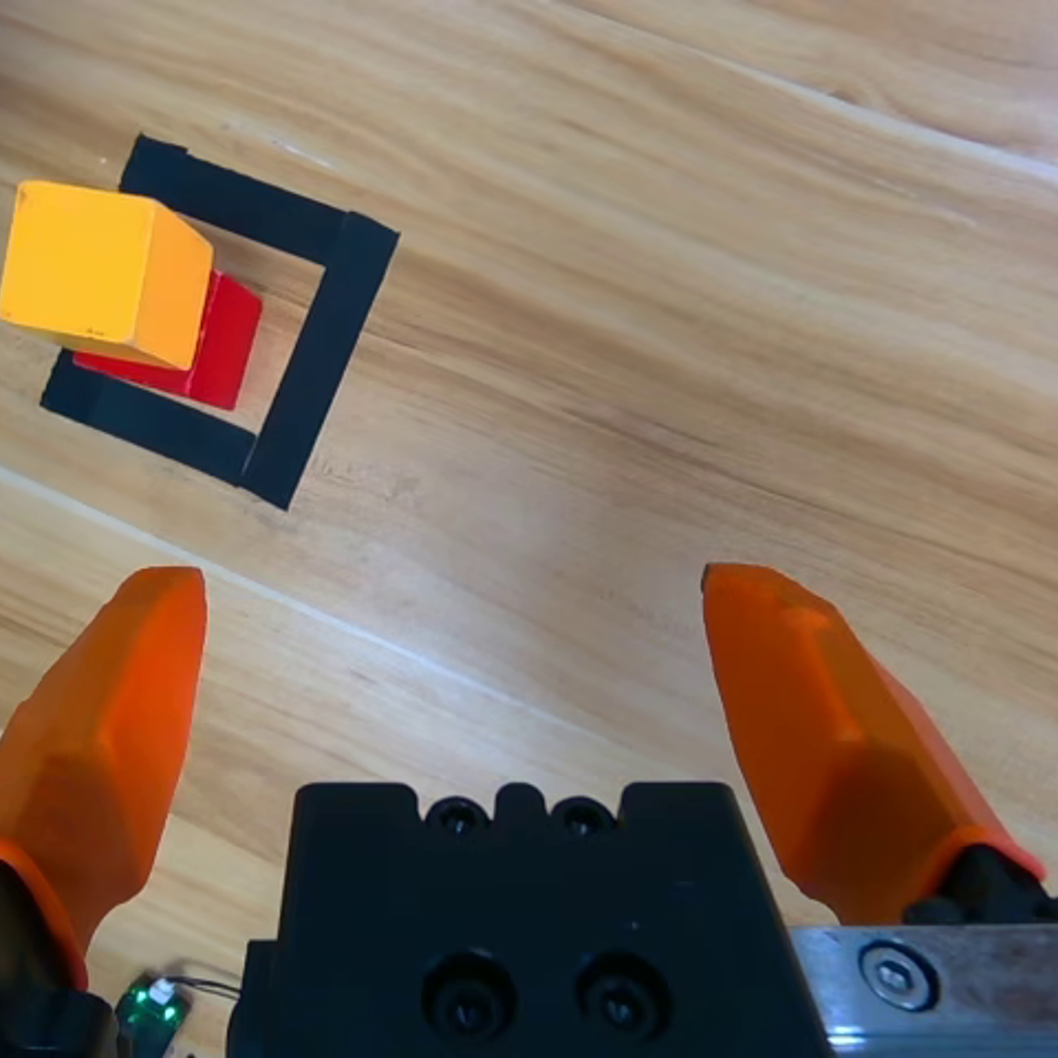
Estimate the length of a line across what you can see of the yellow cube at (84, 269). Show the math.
Physical size ≈ 5.3 cm
Opposite edges: (8, 256), (206, 291)
Size in the image = √((206 - 8)² + (291 - 256)²) = 201 px
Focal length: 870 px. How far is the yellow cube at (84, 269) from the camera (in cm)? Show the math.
Distance = focal length × physical size / size in the image = 870 × 5.3 / 201 = 22.9 cm
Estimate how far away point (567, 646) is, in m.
0.29
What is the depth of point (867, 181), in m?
0.27
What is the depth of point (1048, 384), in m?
0.26
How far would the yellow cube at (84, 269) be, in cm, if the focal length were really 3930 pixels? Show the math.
Distance = focal length × physical size / size in the image = 3930 × 5.3 / 201 = 103.6 cm
